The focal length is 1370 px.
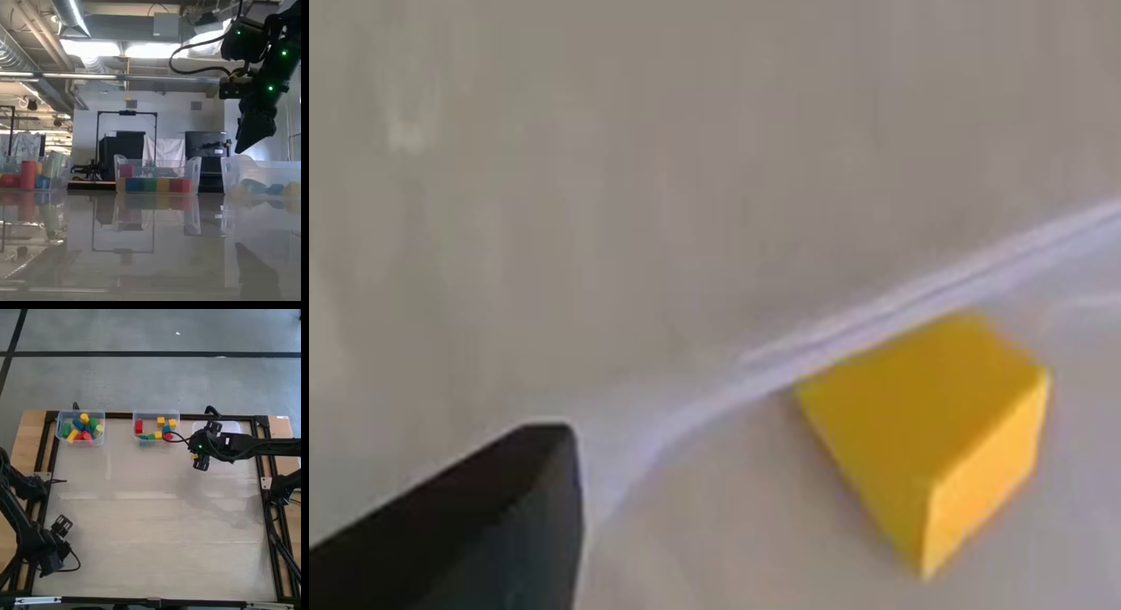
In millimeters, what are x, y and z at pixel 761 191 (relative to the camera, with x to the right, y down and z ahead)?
(8, -19, 226)

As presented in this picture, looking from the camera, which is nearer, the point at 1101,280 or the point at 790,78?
the point at 790,78

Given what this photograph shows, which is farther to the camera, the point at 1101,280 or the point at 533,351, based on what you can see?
the point at 1101,280

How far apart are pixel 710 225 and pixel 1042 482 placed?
0.08m

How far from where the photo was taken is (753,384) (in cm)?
21.9

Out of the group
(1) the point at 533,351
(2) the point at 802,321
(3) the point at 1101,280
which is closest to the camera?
(1) the point at 533,351

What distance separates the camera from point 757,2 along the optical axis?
0.23 m

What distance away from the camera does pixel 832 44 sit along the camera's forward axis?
9.26 inches

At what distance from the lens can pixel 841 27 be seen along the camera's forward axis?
236 millimetres

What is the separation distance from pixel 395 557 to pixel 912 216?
17.0 centimetres

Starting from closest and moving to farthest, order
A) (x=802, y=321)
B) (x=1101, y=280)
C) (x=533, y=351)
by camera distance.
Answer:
(x=533, y=351) → (x=802, y=321) → (x=1101, y=280)

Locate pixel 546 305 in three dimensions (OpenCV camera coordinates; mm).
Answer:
(-25, 0, 208)

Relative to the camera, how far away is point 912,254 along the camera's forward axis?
9.42 inches

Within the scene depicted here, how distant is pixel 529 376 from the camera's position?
0.21 metres

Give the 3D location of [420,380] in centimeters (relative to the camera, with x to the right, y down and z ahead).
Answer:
(-4.1, 1.1, 19.9)

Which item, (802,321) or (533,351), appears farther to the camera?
(802,321)

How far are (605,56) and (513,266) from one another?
0.04 meters

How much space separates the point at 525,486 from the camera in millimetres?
93

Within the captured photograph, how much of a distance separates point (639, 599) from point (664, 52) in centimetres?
8.6

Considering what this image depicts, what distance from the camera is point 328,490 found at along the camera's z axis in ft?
0.63

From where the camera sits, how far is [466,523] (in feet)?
0.28

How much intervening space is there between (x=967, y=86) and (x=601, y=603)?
11.3cm

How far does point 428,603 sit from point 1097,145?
0.692ft
